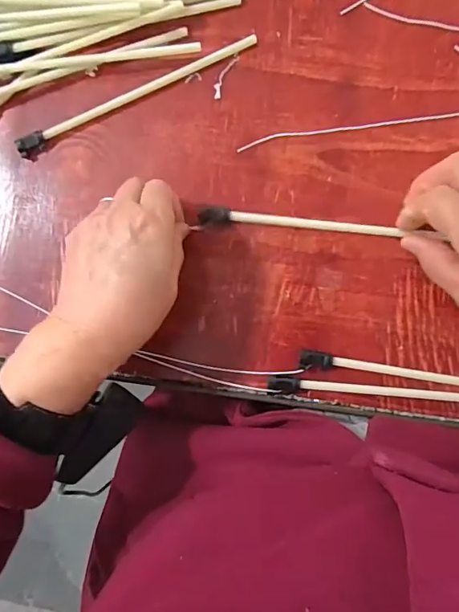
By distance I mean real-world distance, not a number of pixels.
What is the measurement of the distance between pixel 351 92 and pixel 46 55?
0.778 ft

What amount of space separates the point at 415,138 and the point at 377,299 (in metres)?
0.118

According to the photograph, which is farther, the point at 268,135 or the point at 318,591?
the point at 268,135

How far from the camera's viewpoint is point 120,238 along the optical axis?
0.270 m

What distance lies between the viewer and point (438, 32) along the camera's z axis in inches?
12.51

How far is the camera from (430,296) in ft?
1.031

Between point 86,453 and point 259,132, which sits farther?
point 259,132

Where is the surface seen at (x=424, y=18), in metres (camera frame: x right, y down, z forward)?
(0.140, -0.206, 0.319)

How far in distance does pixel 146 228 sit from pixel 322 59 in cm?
19.0

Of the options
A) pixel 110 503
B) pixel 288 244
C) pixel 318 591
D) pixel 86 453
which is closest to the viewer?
pixel 318 591

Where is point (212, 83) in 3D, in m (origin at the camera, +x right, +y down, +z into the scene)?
(-0.013, -0.168, 0.337)

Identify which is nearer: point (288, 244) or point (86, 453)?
point (86, 453)

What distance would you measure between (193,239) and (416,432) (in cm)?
20.0

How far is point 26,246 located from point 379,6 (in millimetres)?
321

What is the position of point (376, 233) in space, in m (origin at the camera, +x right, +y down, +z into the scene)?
(0.106, -0.052, 0.320)

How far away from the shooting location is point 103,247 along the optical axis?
27.3 cm

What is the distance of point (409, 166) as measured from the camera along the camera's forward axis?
31.9 cm

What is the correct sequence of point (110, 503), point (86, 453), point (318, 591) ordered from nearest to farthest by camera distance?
1. point (318, 591)
2. point (86, 453)
3. point (110, 503)

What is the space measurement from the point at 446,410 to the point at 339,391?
7.4 centimetres

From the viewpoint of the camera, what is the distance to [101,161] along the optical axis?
344 millimetres

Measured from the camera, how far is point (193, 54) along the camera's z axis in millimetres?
338

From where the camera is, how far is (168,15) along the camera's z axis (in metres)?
0.327

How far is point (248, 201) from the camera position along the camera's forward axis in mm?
332
